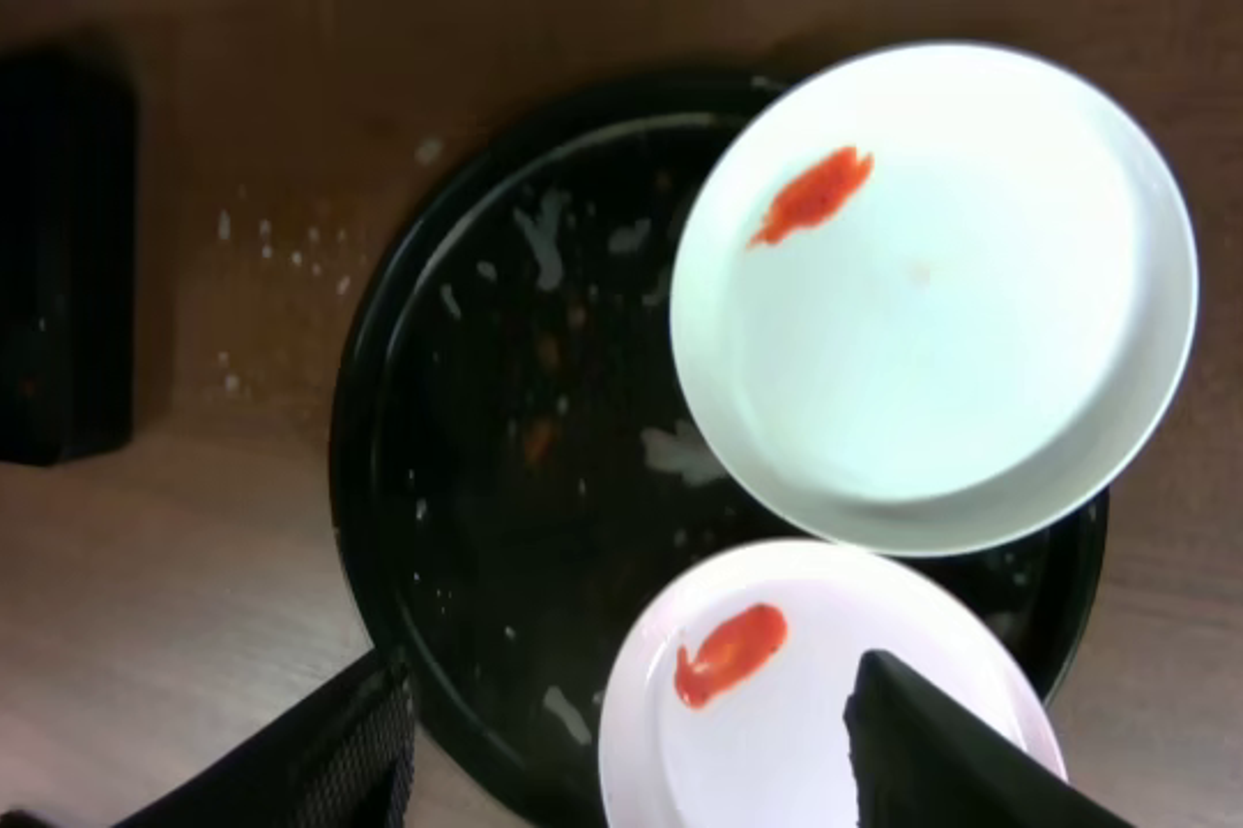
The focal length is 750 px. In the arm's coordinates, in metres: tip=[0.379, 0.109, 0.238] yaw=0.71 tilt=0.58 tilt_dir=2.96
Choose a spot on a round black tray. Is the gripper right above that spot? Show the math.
Round black tray: pixel (514, 527)
Spot straight below the gripper: (845, 504)
Error right in the picture ≈ -0.165 m
Error up in the picture ≈ -0.022 m
Picture right, in the arm's axes = (cos(yaw), sin(yaw)) = (cos(0.71), sin(0.71)) = (0.758, 0.652)
Picture up, in the arm's axes = (-sin(yaw), cos(yaw)) = (-0.652, 0.758)
Move = error right × picture right + error up × picture up = -0.165 × (0.758, 0.652) + (-0.022) × (-0.652, 0.758) = (-0.111, -0.124) m
Goal = tip + move = (0.379, 0.109) + (-0.111, -0.124) = (0.268, -0.015) m
Length of the move = √((-0.111)² + (-0.124)²) = 0.166 m
Lined up (within 0.02 m)? 0.166 ≥ 0.02, so no
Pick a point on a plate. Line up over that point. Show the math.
Plate: pixel (935, 334)
Spot straight below the gripper: (845, 504)
Error right in the picture ≈ 0.035 m
Error up in the picture ≈ 0.069 m
Picture right, in the arm's axes = (cos(yaw), sin(yaw)) = (cos(0.71), sin(0.71)) = (0.758, 0.652)
Picture up, in the arm's axes = (-sin(yaw), cos(yaw)) = (-0.652, 0.758)
Move = error right × picture right + error up × picture up = 0.035 × (0.758, 0.652) + 0.069 × (-0.652, 0.758) = (-0.018, 0.075) m
Goal = tip + move = (0.379, 0.109) + (-0.018, 0.075) = (0.361, 0.184) m
Length of the move = √((-0.018)² + 0.075²) = 0.077 m
Lined up before moving (within 0.02 m)? 0.077 ≥ 0.02, so no
